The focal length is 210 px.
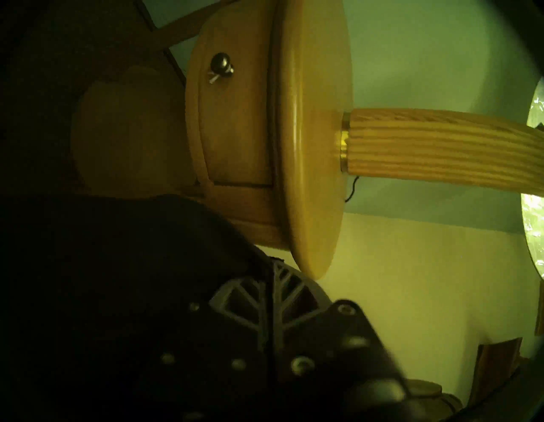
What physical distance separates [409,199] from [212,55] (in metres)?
1.059

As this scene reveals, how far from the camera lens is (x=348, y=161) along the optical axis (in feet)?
1.120

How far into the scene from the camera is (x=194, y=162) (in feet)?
0.729

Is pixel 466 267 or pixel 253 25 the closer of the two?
pixel 253 25

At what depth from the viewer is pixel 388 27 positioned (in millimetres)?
417

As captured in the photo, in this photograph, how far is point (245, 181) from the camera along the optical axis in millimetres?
203

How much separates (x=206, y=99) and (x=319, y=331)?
205 mm

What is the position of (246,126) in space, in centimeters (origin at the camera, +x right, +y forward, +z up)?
(-2.1, 17.8, 7.3)

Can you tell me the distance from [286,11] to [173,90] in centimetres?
60.8

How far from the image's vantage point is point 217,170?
0.214 meters

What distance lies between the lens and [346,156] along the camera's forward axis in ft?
1.116

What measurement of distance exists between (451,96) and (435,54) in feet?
0.468

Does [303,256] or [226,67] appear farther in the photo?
[303,256]

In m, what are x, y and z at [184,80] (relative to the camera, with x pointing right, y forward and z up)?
(-0.334, 0.743, 0.504)

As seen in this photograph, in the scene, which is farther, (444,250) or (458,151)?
(444,250)

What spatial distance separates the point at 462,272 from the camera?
85.1 centimetres

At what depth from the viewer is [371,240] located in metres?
1.089
